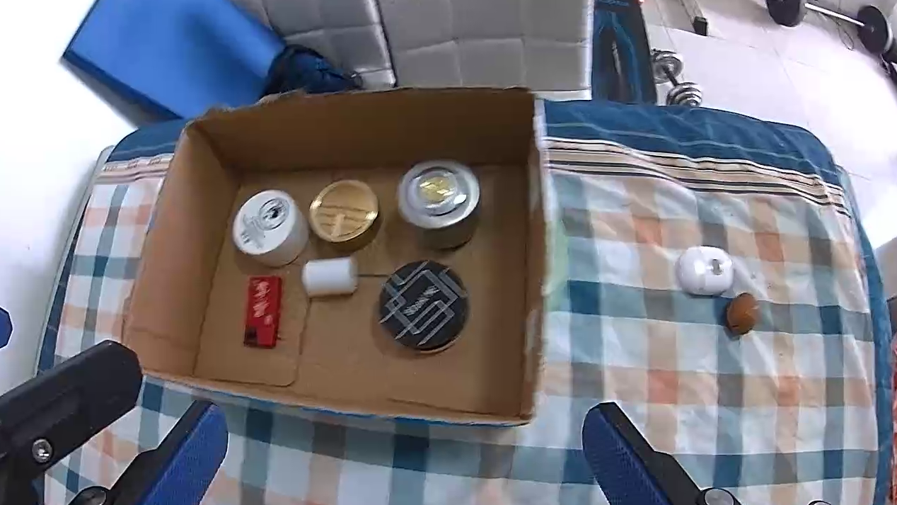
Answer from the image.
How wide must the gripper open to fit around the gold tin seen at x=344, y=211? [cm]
Around 7.0 centimeters across.
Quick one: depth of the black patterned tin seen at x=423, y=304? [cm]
I'd estimate 35.9 centimeters.
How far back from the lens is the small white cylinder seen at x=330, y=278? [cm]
Approximately 39.5 centimeters.
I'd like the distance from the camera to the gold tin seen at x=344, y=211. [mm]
It's about 407 millimeters away.
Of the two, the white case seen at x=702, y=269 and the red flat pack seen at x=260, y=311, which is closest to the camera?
Should be the white case.
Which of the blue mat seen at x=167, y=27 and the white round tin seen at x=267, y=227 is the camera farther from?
Probably the blue mat.
